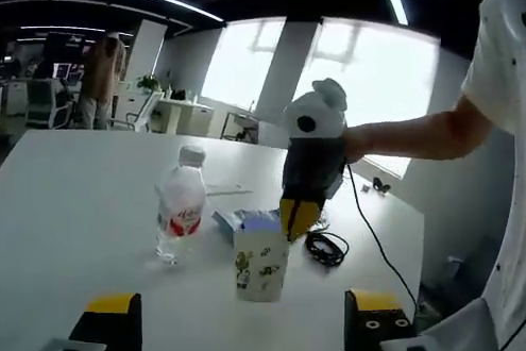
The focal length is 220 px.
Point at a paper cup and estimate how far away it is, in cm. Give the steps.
Position in the image: (261, 251)
Edges: (235, 265), (286, 265)
Apparent size = 286 - 235 = 51 px
Physical size: about 5.5 cm
Distance from the camera = focal length * physical size / apparent size = 220 * 5.5 / 51 = 23.7 cm
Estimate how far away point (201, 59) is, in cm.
426.6
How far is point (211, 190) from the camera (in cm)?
59.1
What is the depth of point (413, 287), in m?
0.425
